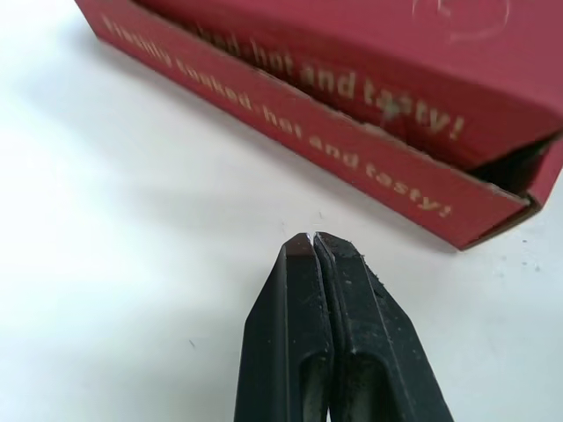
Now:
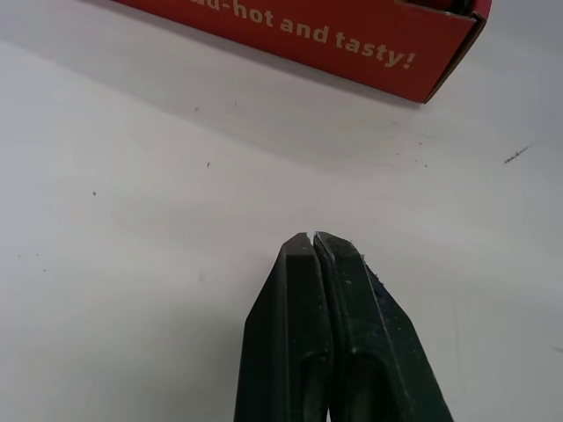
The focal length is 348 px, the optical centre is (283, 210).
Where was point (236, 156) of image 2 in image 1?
hidden
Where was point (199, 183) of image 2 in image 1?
hidden
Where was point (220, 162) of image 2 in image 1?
hidden
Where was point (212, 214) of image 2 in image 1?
hidden
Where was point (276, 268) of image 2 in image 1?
on the gripper
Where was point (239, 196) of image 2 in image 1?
hidden
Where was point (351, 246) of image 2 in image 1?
on the gripper
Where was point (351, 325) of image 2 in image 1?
on the gripper
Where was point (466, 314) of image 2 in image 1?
out of view
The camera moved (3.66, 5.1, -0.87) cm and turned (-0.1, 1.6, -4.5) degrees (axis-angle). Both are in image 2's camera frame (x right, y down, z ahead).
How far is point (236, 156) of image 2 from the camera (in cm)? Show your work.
Same point in image 1: hidden, so can't triangulate
Estimated depth ≈ 15.2 cm
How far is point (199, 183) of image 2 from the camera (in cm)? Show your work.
Same point in image 1: hidden, so can't triangulate
Estimated depth ≈ 14.5 cm
